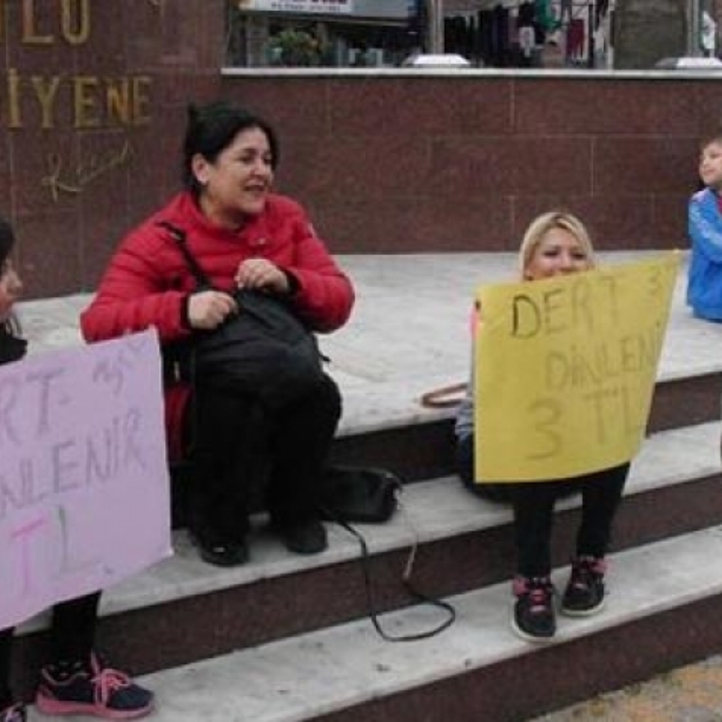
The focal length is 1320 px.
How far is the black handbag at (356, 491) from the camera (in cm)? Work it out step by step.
Endpoints: (322, 489), (400, 489)
True size ~ 23.7 cm
Apparent size = 400 - 322 = 78 px
Distance from the camera = focal length * true size / apparent size = 1320 * 23.7 / 78 = 401.1 cm
